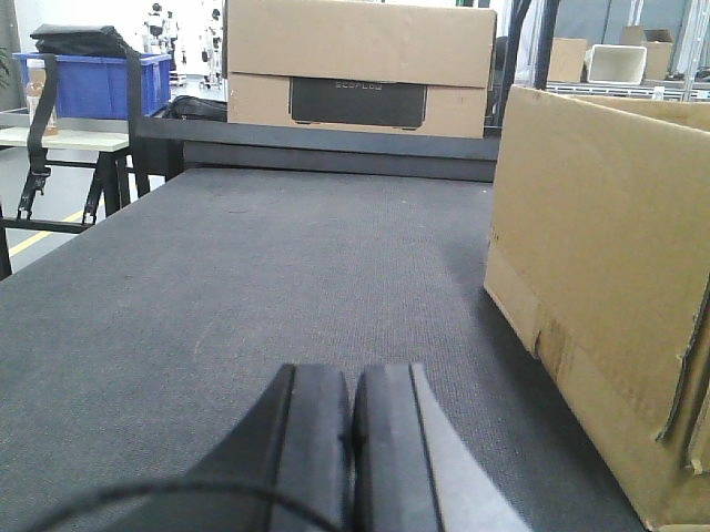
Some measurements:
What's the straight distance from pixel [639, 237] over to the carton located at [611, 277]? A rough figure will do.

Approximately 3 cm

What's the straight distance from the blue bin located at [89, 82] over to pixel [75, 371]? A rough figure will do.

Approximately 113 cm

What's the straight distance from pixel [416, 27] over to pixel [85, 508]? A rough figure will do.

Approximately 85 cm

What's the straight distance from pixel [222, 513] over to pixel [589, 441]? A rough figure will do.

Approximately 33 cm

